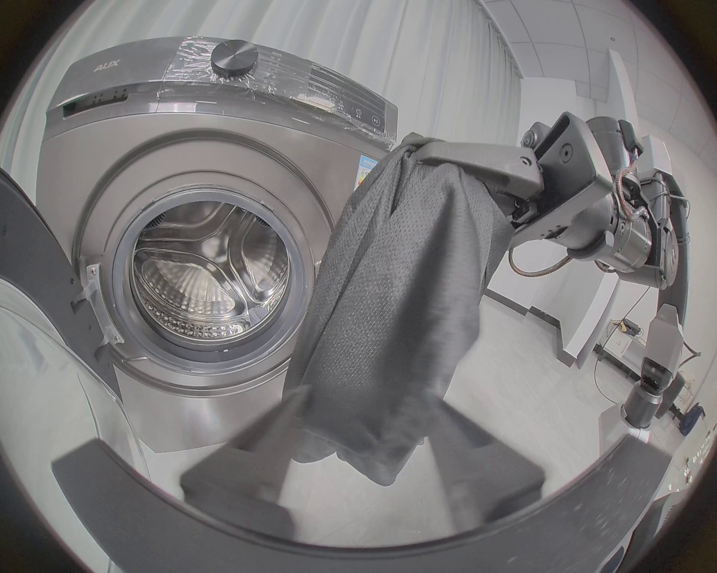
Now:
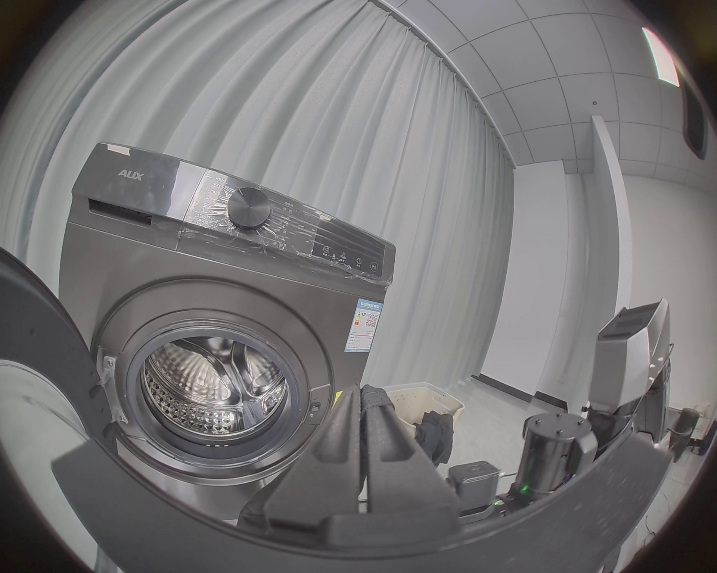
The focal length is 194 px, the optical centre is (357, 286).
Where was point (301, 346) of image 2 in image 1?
[301, 208]
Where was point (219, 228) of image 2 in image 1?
[201, 79]
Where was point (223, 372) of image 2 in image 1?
[223, 279]
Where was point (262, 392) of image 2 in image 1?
[266, 296]
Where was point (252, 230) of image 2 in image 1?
[238, 75]
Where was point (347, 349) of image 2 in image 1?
hidden
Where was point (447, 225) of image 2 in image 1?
[448, 121]
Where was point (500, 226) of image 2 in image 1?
[505, 134]
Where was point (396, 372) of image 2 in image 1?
hidden
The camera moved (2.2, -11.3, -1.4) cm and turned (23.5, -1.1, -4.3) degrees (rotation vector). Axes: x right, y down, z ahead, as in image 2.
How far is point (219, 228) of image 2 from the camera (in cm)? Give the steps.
Same point in image 1: (201, 79)
Lens distortion: too large to triangulate
Depth by eye ≈ 22.0 cm
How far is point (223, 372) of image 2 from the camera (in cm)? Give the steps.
Same point in image 1: (223, 279)
Lens distortion: too large to triangulate
Depth by eye ≈ 49.5 cm
